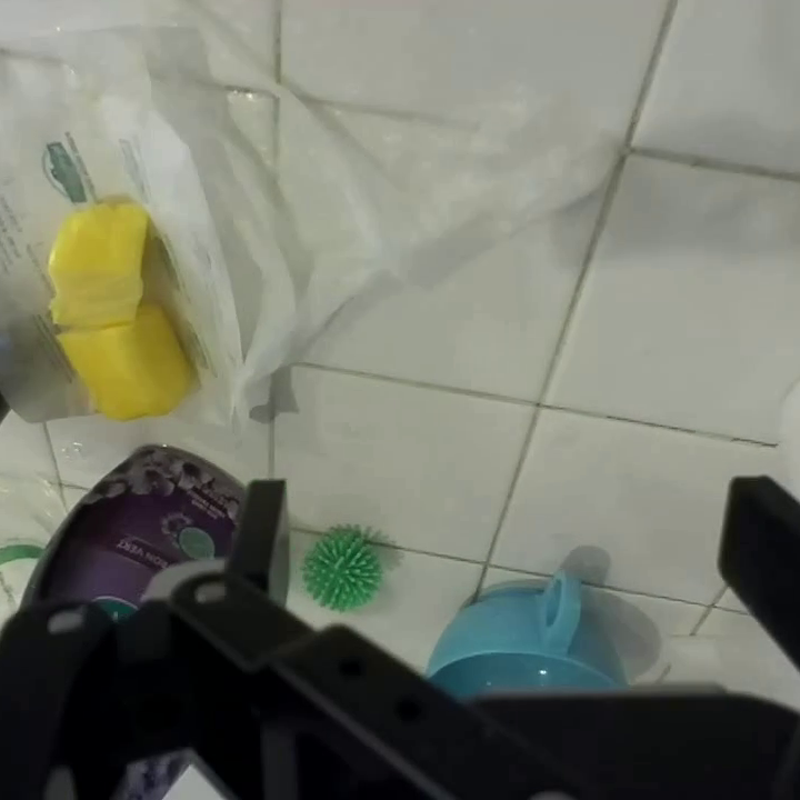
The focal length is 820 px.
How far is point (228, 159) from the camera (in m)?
0.271
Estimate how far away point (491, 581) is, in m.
0.413
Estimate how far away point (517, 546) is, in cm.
39.1
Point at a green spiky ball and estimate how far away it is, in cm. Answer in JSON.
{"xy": [342, 567], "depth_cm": 38.4}
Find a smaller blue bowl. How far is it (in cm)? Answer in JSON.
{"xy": [527, 640], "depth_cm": 36.8}
